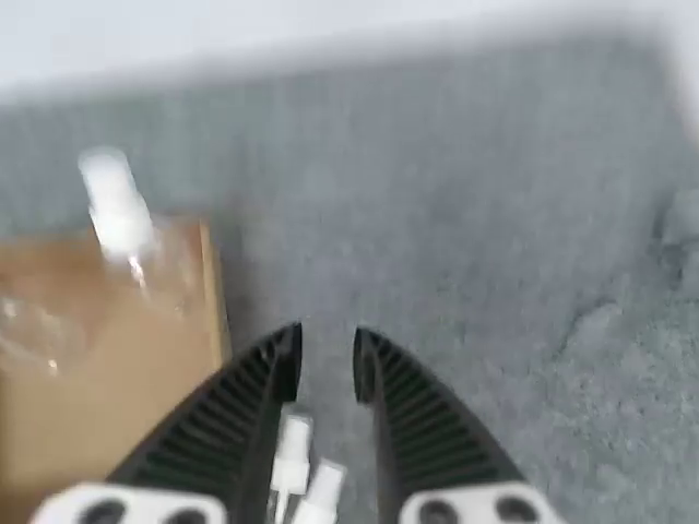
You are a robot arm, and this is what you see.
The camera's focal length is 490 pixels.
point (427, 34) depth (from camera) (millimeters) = 478
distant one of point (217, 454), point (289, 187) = point (289, 187)
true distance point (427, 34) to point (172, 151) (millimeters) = 265
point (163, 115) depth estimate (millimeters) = 446
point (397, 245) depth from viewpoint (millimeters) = 405
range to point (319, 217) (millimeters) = 410
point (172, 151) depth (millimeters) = 433
